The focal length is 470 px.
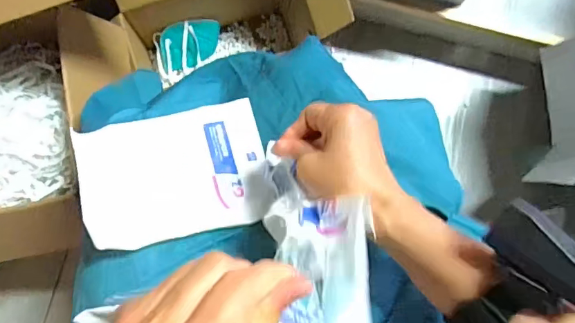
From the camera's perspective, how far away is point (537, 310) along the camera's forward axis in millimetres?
291

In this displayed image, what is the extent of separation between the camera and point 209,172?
46.9 cm

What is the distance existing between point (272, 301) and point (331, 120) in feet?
0.593

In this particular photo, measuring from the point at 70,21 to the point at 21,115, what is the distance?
14.7 centimetres

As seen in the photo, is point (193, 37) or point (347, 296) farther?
point (193, 37)

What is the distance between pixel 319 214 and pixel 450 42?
27.73 inches

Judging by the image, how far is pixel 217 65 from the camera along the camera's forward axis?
0.551 metres

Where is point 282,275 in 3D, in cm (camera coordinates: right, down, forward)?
(-0.3, 5.7, 23.6)

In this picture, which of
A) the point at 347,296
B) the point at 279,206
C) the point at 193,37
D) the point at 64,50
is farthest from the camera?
the point at 193,37

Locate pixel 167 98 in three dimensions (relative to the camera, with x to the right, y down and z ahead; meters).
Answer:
(-0.138, -0.073, 0.530)

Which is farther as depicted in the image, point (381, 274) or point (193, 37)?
point (193, 37)

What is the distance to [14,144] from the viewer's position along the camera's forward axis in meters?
0.619

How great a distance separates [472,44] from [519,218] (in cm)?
70.9

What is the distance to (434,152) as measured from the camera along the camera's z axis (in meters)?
0.491

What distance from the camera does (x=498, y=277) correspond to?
0.300 meters

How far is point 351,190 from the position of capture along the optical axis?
353 mm

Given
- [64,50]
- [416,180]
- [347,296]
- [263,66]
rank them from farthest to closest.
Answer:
1. [64,50]
2. [263,66]
3. [416,180]
4. [347,296]

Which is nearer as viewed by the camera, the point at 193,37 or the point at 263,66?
the point at 263,66

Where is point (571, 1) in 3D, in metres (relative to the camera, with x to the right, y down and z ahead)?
(0.496, -0.281, 0.842)

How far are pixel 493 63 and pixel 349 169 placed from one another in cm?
68.4

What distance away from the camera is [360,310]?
31.4 cm

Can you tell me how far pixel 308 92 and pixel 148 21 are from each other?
0.487m

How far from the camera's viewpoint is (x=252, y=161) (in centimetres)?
47.3
